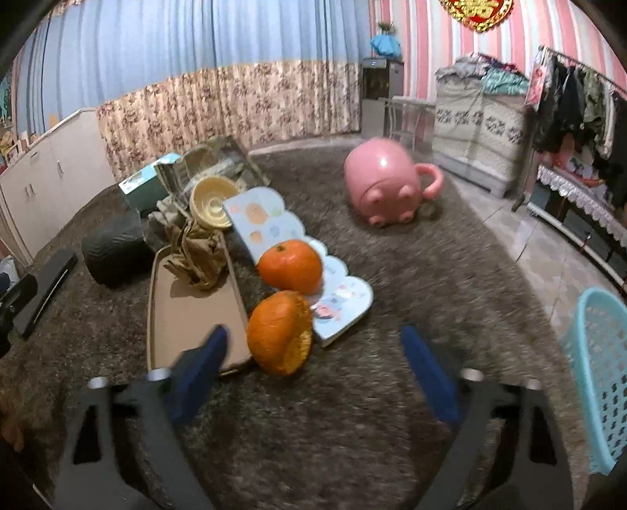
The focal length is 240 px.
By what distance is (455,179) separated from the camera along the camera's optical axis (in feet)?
5.441

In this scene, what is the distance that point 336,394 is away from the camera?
4.58 inches

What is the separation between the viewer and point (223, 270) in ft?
0.627

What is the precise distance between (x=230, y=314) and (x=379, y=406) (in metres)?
0.113

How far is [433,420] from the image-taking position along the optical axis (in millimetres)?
97

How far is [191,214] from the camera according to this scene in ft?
0.752

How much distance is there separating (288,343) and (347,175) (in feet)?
0.595

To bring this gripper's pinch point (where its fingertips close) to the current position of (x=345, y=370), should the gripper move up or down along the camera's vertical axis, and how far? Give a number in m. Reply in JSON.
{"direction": "down", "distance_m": 0.028}

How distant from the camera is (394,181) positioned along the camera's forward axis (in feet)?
0.655

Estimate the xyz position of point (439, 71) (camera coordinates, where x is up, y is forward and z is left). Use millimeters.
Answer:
(1485, 1304, -993)

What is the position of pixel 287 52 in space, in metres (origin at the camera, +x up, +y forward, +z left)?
(2.075, 1.783, 0.277)

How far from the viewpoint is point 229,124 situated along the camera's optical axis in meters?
2.021

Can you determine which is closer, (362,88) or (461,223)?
(461,223)

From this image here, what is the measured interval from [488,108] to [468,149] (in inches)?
15.37

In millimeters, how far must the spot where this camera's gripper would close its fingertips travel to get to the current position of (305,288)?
35

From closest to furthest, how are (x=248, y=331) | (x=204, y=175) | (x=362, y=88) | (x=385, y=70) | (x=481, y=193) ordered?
(x=248, y=331) → (x=204, y=175) → (x=481, y=193) → (x=385, y=70) → (x=362, y=88)

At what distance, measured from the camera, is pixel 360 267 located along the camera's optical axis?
187 mm

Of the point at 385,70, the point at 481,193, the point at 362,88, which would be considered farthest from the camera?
the point at 362,88

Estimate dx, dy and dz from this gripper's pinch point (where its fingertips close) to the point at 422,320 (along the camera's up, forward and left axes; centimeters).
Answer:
(-0.5, 1.7, -7.1)

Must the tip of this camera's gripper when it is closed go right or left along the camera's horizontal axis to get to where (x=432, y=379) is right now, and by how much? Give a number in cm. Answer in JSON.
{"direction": "right", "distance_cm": 4.1}

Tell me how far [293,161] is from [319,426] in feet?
1.122

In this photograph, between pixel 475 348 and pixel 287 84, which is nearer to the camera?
pixel 475 348

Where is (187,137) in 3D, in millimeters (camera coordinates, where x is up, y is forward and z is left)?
(1122, 1838, 1194)

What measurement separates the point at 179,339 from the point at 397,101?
100.06 inches

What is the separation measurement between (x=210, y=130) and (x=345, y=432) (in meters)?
2.464

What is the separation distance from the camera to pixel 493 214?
4.100ft

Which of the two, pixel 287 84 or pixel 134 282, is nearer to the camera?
pixel 134 282
